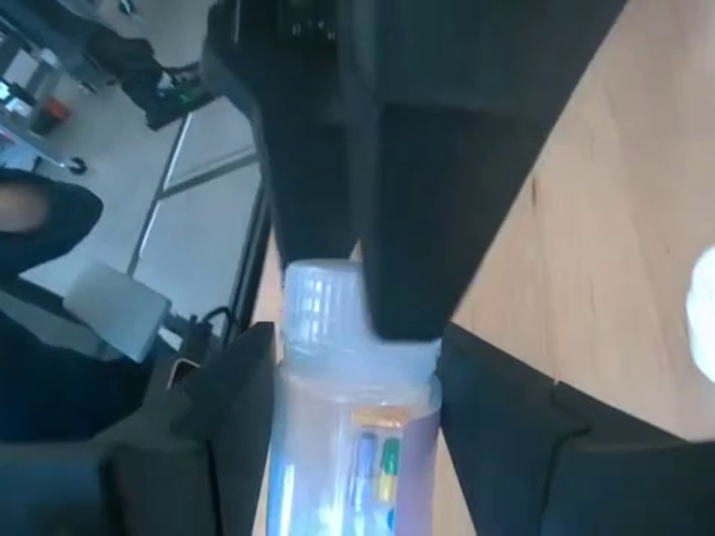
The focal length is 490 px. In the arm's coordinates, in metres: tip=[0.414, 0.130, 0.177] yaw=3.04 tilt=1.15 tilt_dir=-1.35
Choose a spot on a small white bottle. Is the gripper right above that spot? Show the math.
Small white bottle: pixel (358, 381)
Spot straight below the gripper: (359, 352)
Gap right in the picture ≈ 0.004 m
Gap up in the picture ≈ -0.012 m
Picture right, in the arm's axes = (cos(yaw), sin(yaw)) = (cos(3.04), sin(3.04)) = (-0.995, 0.101)
Picture up, in the arm's axes = (-sin(yaw), cos(yaw)) = (-0.101, -0.995)
Move = gap right * picture right + gap up * picture up = 0.004 * (-0.995, 0.101) + (-0.012) * (-0.101, -0.995) = (-0.003, 0.012) m
Goal = tip + move = (0.414, 0.130) + (-0.003, 0.012) = (0.411, 0.142) m
Length of the move = sqrt((-0.003)^2 + 0.012^2) = 0.012 m
Lined up (within 0.02 m)? 0.012 < 0.02, so yes
